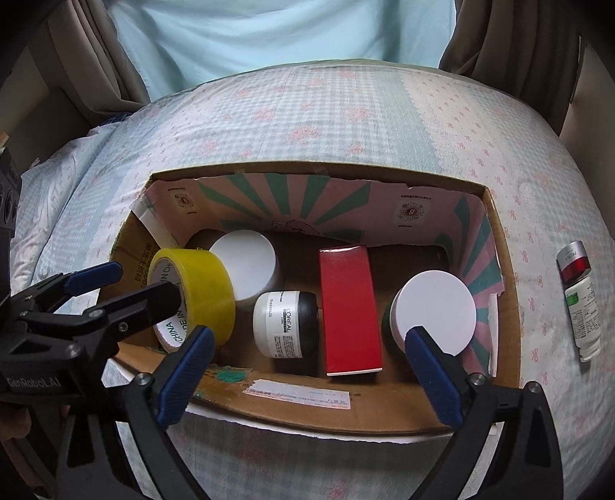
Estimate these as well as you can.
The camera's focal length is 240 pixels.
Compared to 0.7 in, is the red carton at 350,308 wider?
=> yes
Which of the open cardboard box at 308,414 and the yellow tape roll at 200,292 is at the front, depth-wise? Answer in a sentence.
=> The open cardboard box is closer to the camera.
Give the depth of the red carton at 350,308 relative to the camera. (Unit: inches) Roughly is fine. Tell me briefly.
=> Looks like 7 in.
